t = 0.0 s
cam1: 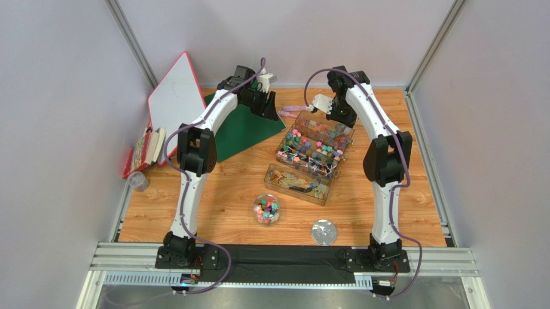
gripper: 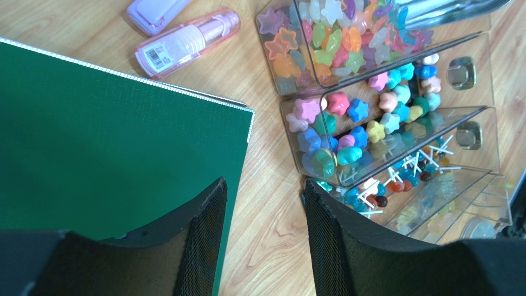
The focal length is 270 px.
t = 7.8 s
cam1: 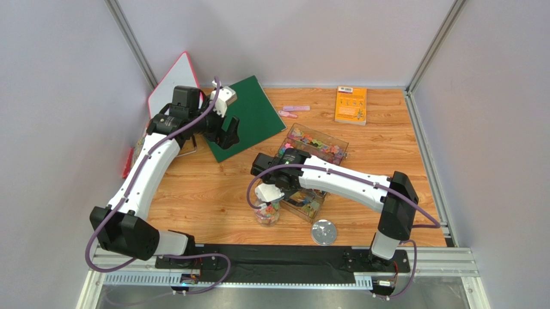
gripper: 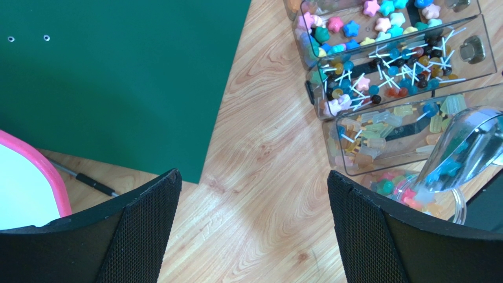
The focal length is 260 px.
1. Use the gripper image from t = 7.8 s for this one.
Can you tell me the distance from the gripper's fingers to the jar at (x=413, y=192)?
About 23.7 centimetres.
